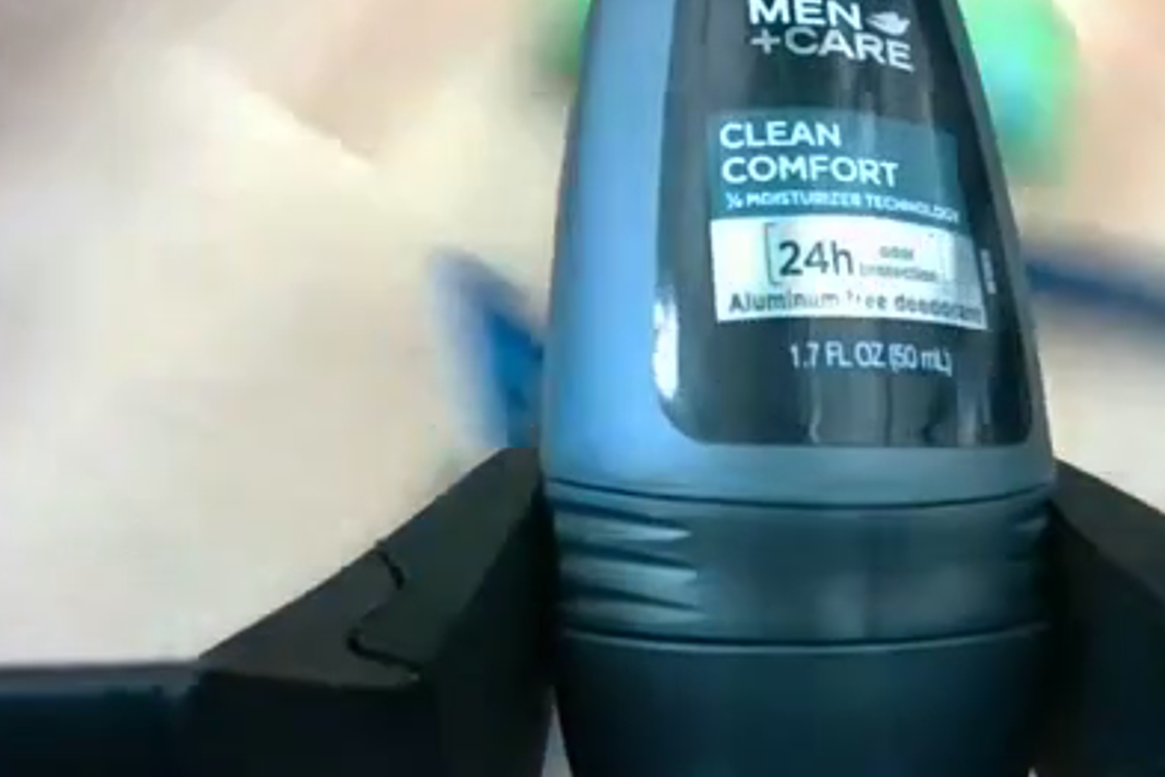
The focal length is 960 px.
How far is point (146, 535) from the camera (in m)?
0.173
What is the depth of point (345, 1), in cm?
19.6
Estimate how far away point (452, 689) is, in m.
0.061
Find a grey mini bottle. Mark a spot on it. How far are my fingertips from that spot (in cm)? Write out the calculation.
Where the fingertips would meet: pixel (770, 469), depth ≈ 11.0 cm
Grey mini bottle: pixel (801, 467), depth ≈ 7.6 cm
Ahead = object depth - fingertip depth = 7.6 - 11.0 = -3.4 cm
Right of the fingertips ≈ -0.1 cm
Down from the fingertips ≈ -0.6 cm
Total distance = sqrt(ahead^2 + right^2 + down^2) = sqrt((-3.4)^2 + (-0.1)^2 + (-0.6)^2) = 3.5 cm
